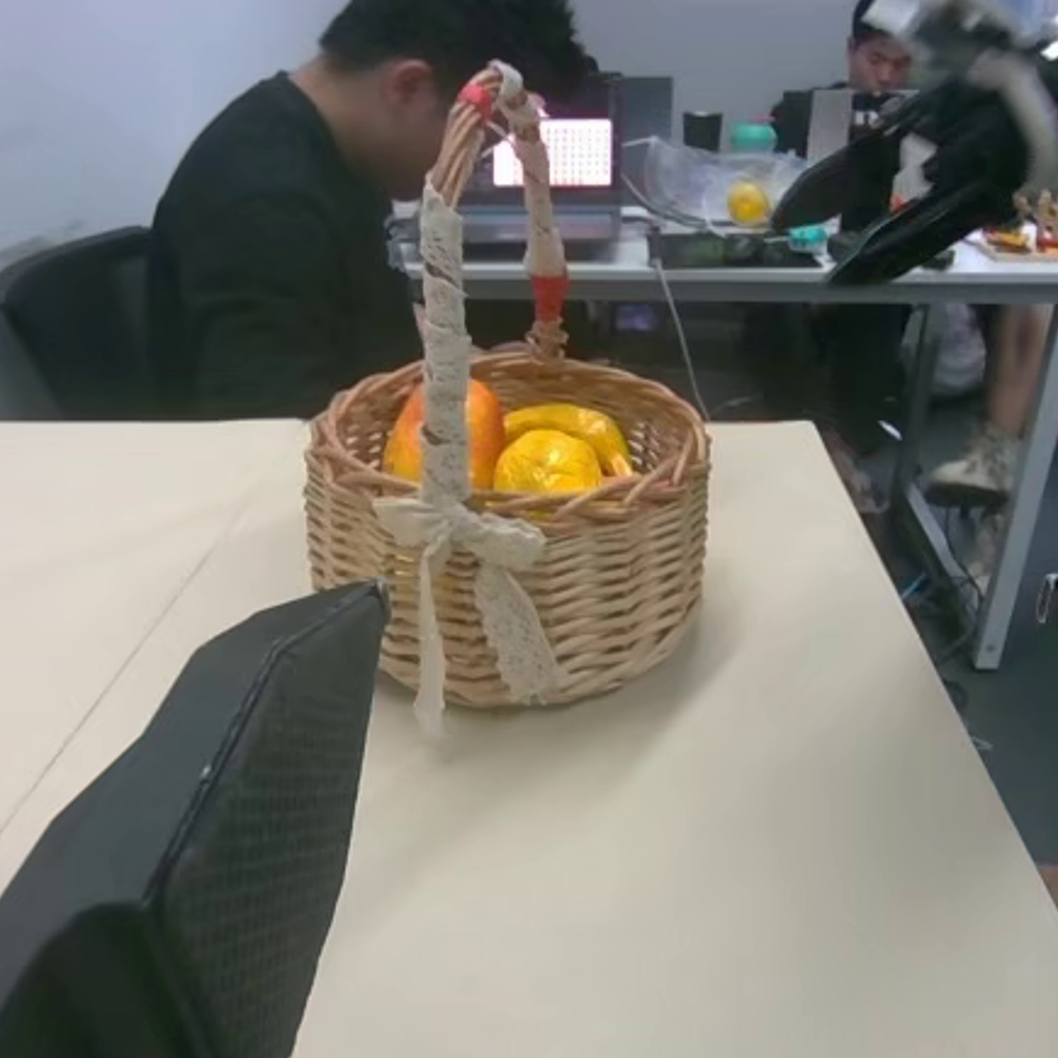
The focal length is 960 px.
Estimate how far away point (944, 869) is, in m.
0.34
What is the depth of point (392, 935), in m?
0.31
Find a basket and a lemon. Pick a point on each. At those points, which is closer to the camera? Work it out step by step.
Basket: pixel (529, 599), depth ~ 37.7 cm
Lemon: pixel (541, 463), depth ~ 45.1 cm
Compare the depths: 37.7 < 45.1
Closer: basket
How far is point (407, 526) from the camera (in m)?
0.34
